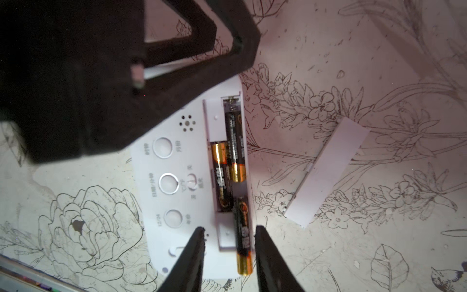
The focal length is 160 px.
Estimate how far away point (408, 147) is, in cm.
13.6
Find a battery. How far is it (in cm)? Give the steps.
Position in the image: (218, 146)
Opposite edges: (218, 142), (225, 211)
Apparent size = √((225 − 218)² + (211 − 142)²) = 69 px
Real size ≈ 4.2 cm
Distance from the camera = focal length × real size ÷ apparent size = 160 × 4.2 ÷ 69 = 9.7 cm
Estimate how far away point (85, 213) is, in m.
0.171
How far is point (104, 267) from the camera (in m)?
0.180
